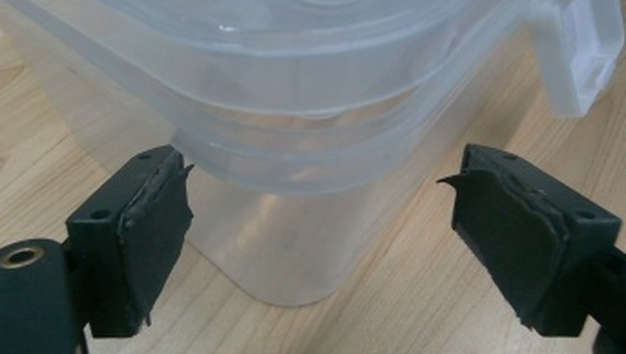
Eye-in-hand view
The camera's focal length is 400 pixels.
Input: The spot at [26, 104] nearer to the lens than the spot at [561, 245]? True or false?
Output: false
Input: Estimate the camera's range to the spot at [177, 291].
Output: The camera is 16.0 cm from the spot at [177, 291].
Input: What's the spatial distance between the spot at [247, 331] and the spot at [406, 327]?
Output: Approximately 6.2 cm.
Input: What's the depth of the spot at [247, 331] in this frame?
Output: 15.2 cm or so.
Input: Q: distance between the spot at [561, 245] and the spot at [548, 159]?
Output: ~16.3 cm
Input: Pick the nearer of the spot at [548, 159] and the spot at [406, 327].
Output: Pretty sure it's the spot at [406, 327].
